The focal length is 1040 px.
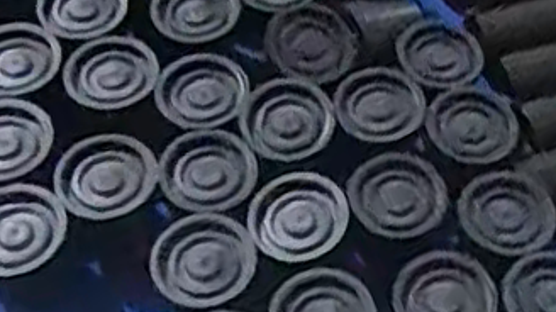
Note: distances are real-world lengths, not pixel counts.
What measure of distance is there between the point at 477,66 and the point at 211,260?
134 millimetres

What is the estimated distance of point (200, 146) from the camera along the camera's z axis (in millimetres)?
389

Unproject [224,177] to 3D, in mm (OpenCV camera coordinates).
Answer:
(-19, 8, 381)

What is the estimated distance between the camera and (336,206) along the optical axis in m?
0.376

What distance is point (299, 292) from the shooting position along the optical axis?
354 millimetres

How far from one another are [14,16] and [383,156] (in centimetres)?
16.2

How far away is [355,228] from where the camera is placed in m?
0.372

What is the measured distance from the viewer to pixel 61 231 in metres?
0.373

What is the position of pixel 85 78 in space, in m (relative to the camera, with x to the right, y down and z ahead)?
(-0.072, -0.030, 0.405)

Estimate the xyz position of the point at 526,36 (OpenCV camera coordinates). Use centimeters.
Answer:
(10.4, -5.0, 42.6)

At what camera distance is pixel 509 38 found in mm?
424

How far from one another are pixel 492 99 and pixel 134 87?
0.458 feet

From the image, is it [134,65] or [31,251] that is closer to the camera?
[31,251]

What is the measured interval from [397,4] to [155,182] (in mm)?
129

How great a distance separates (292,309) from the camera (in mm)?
352

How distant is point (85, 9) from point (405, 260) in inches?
6.62

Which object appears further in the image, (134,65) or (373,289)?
(134,65)

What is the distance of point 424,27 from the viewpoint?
1.398 ft

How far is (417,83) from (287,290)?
102 mm

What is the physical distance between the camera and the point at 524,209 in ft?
1.241
